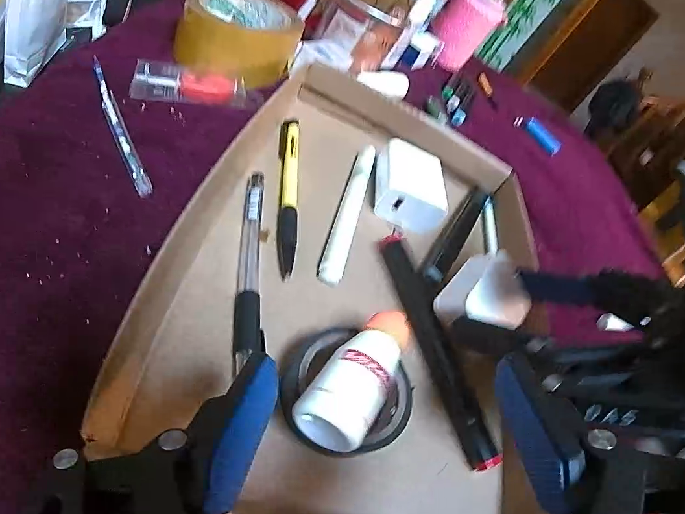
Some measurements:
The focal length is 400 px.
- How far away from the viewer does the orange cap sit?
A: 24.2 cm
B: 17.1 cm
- B: 17.1 cm
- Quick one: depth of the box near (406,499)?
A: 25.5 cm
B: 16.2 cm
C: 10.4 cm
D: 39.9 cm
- B: 16.2 cm
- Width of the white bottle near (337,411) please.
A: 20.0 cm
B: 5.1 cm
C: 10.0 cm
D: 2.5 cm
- D: 2.5 cm
